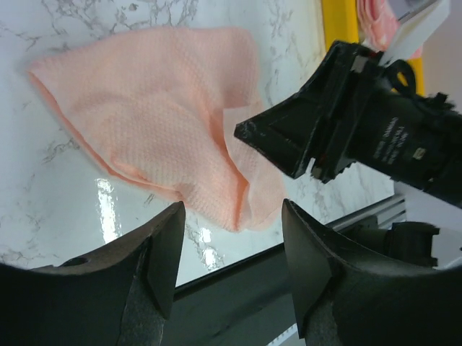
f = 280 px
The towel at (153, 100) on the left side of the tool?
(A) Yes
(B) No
A
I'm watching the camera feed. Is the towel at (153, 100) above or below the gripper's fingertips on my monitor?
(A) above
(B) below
A
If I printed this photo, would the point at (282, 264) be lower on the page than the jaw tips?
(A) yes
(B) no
A
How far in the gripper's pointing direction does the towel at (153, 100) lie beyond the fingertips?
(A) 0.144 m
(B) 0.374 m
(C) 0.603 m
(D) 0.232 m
A
